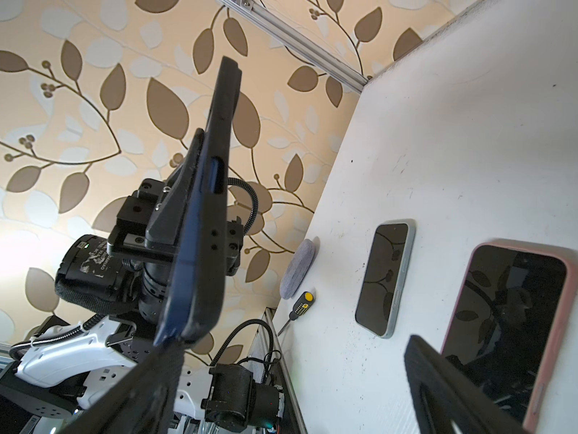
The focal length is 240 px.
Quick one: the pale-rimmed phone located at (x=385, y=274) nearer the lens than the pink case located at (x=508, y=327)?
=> no
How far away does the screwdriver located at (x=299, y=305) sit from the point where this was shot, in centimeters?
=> about 52.6 centimeters
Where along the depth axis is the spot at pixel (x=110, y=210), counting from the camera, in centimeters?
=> about 64.3 centimeters
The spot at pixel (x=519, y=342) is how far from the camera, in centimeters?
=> about 18.9 centimeters
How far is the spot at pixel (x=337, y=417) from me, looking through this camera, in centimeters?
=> about 34.6 centimeters
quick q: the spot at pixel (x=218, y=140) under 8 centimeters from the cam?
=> no
